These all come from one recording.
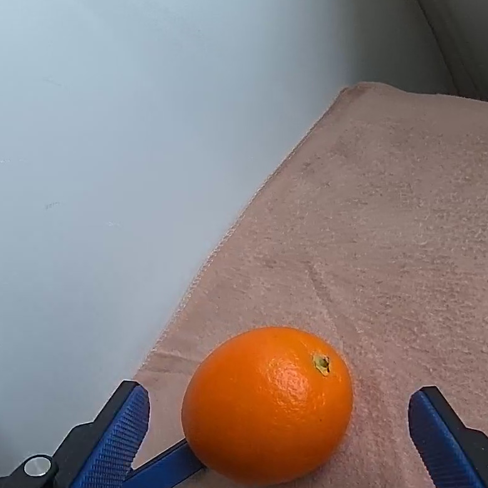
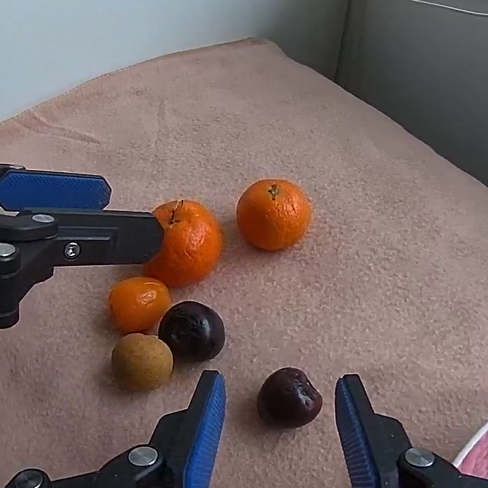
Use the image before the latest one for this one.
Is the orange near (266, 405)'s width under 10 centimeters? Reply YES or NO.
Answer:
YES.
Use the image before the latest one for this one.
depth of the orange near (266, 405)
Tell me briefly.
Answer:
I'd estimate 12.8 centimeters.
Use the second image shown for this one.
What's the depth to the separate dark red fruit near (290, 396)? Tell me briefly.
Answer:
Maybe 14.1 centimeters.
